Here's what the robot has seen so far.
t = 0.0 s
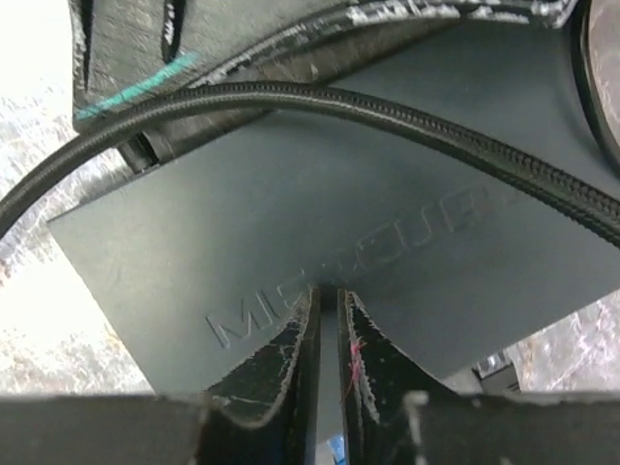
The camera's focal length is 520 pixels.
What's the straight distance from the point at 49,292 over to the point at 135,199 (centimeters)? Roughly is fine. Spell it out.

Five centimetres

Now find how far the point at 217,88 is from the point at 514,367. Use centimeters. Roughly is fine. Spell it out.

Fourteen centimetres

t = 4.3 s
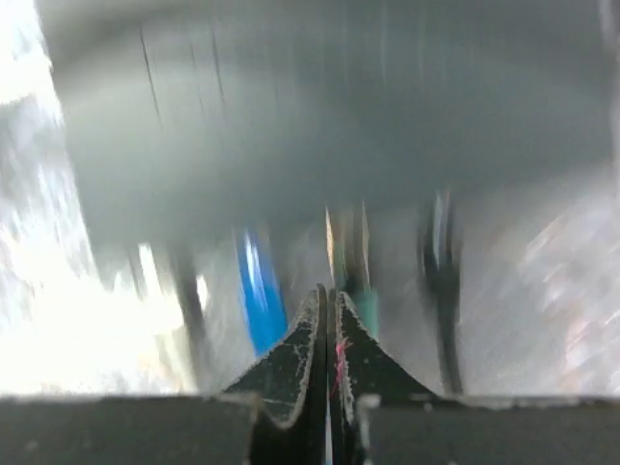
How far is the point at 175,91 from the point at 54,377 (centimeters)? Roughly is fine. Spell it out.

Ten centimetres

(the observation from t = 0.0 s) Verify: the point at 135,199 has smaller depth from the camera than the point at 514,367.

Yep

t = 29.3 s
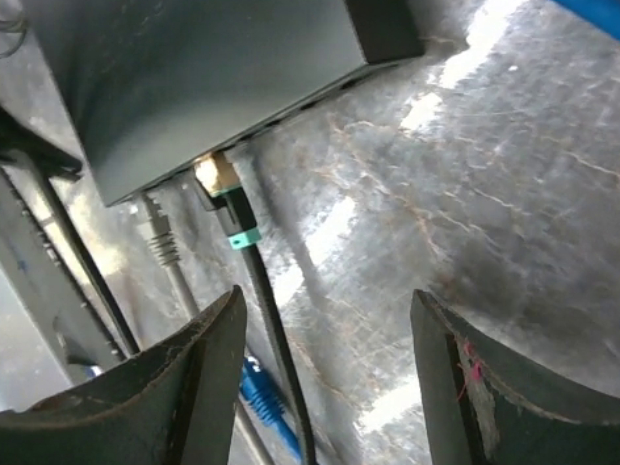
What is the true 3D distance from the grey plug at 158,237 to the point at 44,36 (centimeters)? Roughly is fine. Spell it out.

Ten centimetres

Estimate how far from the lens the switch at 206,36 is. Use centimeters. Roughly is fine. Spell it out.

Fifteen centimetres

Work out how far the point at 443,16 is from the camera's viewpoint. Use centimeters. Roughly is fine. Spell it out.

Twelve centimetres

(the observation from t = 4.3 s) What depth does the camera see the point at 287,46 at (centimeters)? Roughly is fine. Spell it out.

Sixteen centimetres

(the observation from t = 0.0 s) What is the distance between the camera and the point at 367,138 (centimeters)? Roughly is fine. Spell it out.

Fifteen centimetres

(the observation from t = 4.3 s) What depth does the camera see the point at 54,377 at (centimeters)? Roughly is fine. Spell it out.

Seventeen centimetres

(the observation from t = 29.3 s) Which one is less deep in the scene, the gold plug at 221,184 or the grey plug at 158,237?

The gold plug

